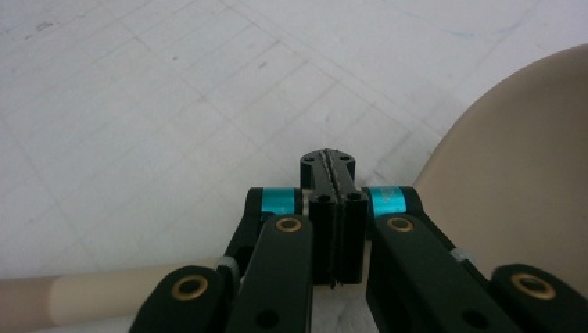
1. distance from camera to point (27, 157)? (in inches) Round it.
5 inches.
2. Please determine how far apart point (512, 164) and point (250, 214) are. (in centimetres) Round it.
8 centimetres.
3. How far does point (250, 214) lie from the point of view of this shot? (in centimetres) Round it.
8 centimetres.
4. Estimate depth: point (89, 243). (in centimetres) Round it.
11 centimetres.
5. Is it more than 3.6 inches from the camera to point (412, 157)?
Yes.
